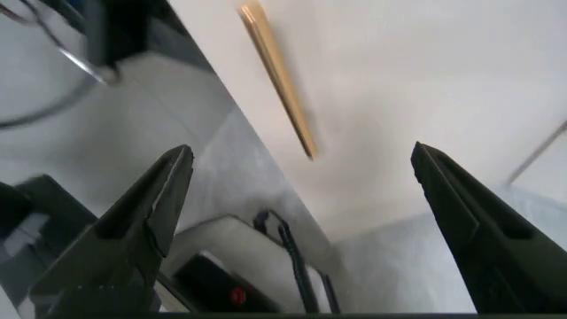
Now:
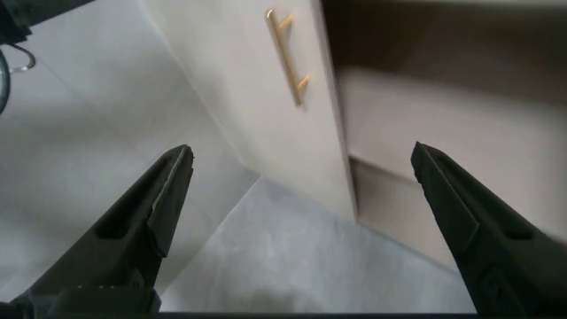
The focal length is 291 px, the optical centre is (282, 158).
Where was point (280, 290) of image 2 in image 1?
[270, 193]
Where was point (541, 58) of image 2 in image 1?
out of view
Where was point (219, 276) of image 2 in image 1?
[212, 189]
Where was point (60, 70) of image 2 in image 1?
out of view
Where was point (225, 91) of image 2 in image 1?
out of view
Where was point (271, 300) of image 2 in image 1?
[263, 203]
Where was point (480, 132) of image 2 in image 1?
out of view
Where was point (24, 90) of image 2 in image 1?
out of view
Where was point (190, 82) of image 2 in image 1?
out of view
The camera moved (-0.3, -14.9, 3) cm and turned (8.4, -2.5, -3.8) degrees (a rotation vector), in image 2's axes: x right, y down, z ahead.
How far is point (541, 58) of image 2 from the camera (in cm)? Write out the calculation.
Same point in image 1: out of view, so can't triangulate
Depth by eye ≈ 52.8 cm
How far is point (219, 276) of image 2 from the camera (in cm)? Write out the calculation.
Same point in image 1: (212, 189)
Lens distortion: small
Without the rotation = (212, 189) rotated by (-8.4, 2.5, 3.8) degrees = (220, 228)
Parallax in y = 228 − 276 = -48 px
Pixels from centre = 228 − 158 = 70 px
Depth = (focal length × move down − pixels from centre × move ahead) / parallax = (291 × (-14.9) − 70 × 3) / (-48) = (-4335.9 − 210) / (-48) = -4545.9 / (-48) = 94.7 cm
